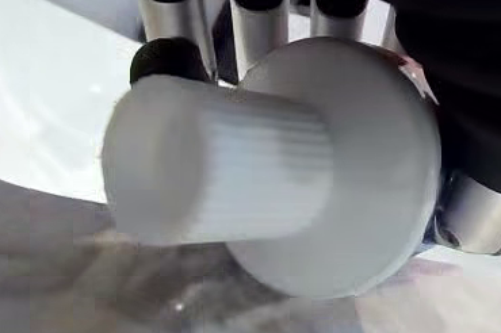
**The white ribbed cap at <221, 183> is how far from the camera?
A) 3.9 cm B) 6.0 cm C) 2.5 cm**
B

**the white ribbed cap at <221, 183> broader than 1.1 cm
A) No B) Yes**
B

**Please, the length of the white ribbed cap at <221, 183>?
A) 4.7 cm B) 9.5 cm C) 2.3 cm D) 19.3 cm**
A

